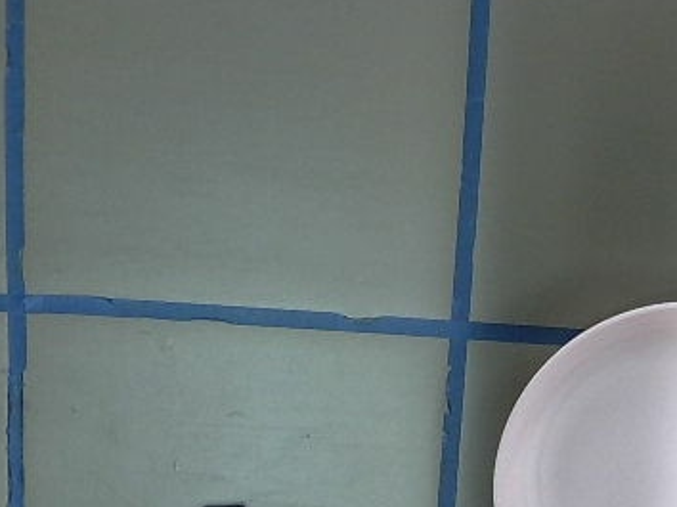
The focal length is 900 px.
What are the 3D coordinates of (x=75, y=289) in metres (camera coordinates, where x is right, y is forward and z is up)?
(-0.140, 0.503, -0.020)

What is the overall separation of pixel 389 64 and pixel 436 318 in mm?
135

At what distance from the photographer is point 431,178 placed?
472mm

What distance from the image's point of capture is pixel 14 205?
504mm

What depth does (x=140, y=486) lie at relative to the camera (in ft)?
1.665

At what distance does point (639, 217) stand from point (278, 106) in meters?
0.198

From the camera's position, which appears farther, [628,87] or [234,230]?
[234,230]

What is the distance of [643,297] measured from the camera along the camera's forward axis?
46.1 cm

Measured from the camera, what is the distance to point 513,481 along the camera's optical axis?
1.524 feet

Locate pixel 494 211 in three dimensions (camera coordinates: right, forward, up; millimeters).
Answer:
(82, 468, 22)

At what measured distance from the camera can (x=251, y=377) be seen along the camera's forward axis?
49.4cm

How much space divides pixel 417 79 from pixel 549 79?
6.8 centimetres

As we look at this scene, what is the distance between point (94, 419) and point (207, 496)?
7.5cm

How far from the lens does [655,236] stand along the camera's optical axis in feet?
1.501

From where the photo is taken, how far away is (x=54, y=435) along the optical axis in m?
0.512

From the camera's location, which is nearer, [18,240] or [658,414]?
[658,414]

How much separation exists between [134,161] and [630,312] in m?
0.271

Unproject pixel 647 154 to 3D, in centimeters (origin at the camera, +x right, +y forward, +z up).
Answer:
(16.1, 45.5, 5.2)

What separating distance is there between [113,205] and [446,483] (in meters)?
0.233

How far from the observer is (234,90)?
0.483m
